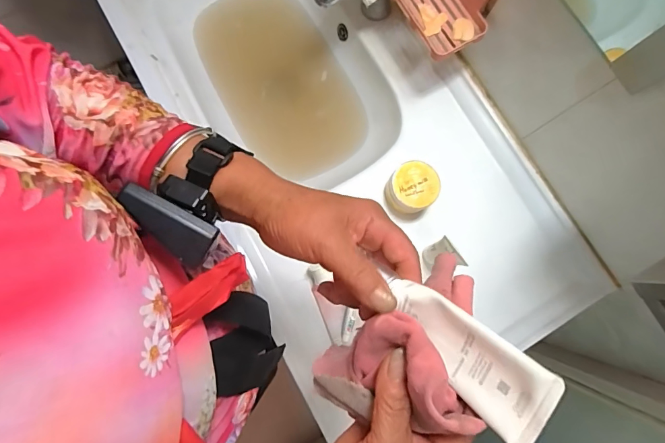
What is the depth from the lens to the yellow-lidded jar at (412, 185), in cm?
58.7
